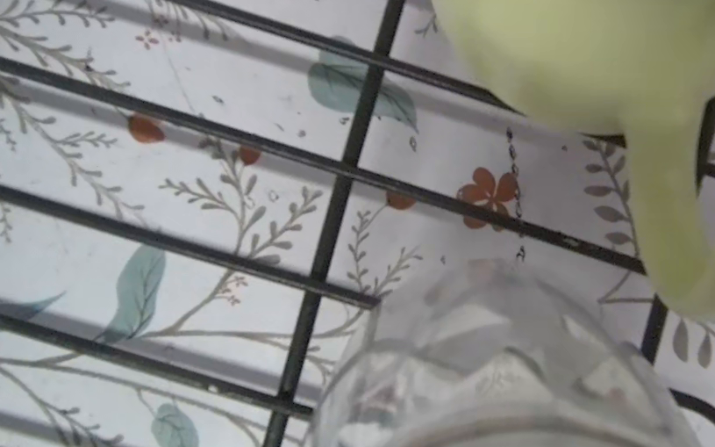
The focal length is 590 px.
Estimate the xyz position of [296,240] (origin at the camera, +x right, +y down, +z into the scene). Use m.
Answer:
(-0.014, 0.004, 0.168)

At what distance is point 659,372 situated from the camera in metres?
0.149

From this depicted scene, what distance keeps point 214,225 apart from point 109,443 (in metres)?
0.059

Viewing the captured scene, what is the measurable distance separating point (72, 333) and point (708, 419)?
172 millimetres

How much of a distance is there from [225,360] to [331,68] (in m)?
0.078

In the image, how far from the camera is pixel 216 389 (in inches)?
6.76

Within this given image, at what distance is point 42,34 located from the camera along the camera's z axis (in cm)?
18.0

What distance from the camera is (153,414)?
175 mm

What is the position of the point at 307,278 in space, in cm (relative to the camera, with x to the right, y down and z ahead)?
(-1.1, 1.3, 16.7)

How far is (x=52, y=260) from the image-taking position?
7.06 inches

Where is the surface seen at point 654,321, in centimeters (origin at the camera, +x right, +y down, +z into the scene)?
(8.1, 2.5, 14.9)

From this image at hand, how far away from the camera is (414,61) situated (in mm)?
162

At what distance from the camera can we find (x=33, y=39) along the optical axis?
180 mm

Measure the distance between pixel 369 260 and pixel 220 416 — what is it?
54mm

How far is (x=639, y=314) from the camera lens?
15.0 centimetres

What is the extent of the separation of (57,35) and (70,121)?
2.2cm

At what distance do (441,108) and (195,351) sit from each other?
0.089 metres

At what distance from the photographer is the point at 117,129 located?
0.578 feet
